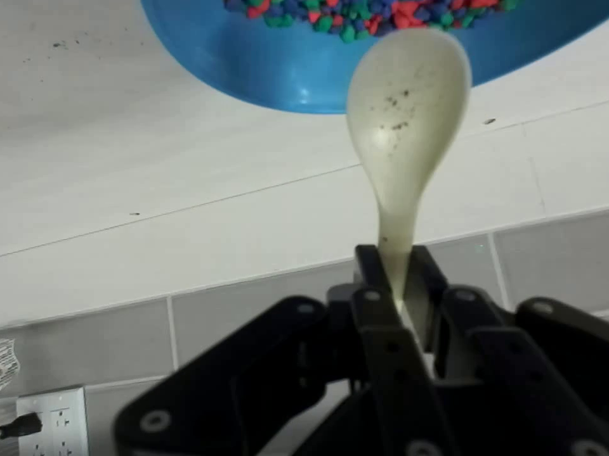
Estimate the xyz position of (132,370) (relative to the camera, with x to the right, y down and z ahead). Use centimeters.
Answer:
(-22.1, 18.4, 59.9)

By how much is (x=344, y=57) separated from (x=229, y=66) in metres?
0.060

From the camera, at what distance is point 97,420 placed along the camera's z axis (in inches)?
23.92

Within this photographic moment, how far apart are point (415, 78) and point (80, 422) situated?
25.36 inches

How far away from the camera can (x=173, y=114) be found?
0.341 metres

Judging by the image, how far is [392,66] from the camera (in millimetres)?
141

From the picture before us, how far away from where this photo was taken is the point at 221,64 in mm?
179

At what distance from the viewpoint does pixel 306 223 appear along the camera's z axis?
0.544 m

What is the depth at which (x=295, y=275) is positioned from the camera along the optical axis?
548 millimetres

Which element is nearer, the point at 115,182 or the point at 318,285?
the point at 115,182

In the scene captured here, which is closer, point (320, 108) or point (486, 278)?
point (320, 108)

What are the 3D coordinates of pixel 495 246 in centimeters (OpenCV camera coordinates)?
(19.7, 1.9, 48.0)

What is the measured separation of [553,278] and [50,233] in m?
0.596

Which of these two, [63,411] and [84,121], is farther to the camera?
[63,411]

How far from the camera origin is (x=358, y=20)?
0.204m

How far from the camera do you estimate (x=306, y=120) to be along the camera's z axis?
38.7 centimetres

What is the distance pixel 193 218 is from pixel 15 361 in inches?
11.89

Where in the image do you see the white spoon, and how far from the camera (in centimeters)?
[412,95], 14.0 centimeters
